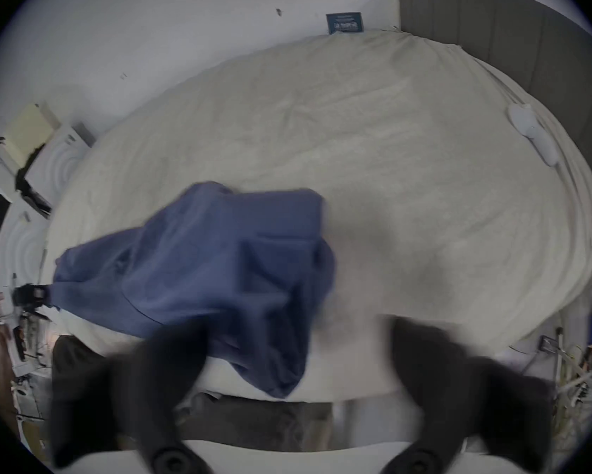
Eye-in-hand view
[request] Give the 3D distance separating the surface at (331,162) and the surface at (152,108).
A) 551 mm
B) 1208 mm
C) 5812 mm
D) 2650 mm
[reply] A
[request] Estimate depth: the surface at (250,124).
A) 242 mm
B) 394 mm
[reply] A
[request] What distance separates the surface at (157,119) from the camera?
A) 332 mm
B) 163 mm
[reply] A
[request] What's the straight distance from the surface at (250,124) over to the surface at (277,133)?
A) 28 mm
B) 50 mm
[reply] B
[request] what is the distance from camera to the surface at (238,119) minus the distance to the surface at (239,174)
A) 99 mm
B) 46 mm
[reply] B
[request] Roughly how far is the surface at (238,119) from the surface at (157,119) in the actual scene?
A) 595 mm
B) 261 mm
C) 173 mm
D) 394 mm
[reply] B
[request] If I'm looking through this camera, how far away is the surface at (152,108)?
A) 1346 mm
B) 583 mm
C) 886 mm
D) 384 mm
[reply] D
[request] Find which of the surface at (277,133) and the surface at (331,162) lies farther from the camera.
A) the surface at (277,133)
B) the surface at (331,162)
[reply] A
